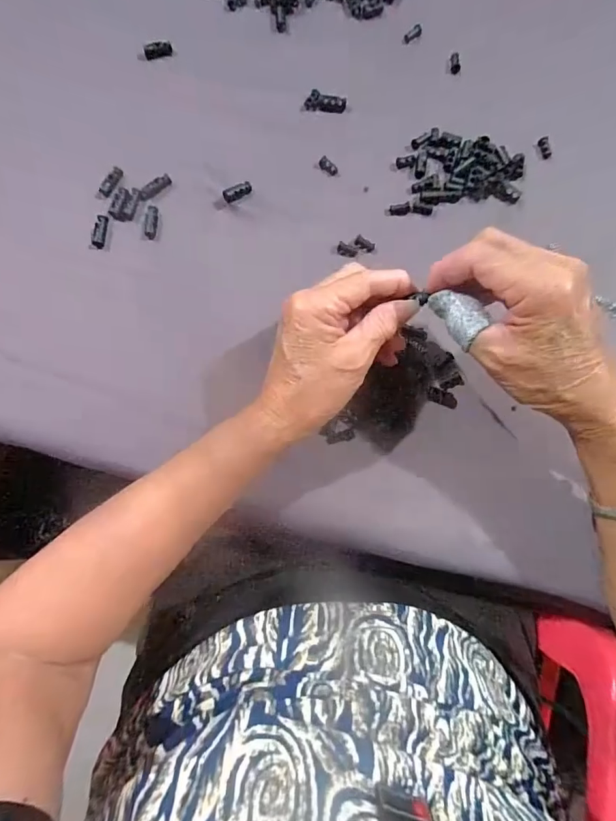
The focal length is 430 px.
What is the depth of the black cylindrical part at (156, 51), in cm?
38.4
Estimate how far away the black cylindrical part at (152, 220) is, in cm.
35.0
